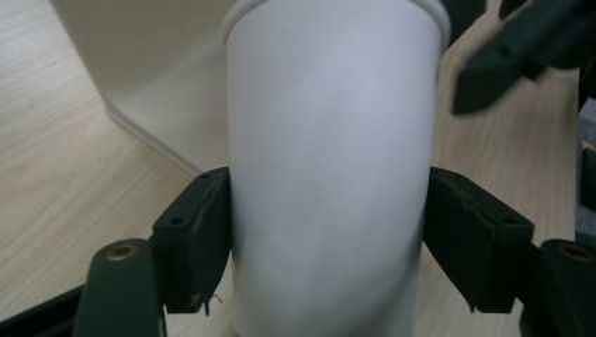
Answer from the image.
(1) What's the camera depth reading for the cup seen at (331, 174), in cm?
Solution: 6.7 centimeters
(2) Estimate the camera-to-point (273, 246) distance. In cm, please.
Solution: 7.1 centimeters
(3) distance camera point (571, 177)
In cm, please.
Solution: 18.4 centimeters
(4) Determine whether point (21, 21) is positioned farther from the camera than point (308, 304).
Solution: yes
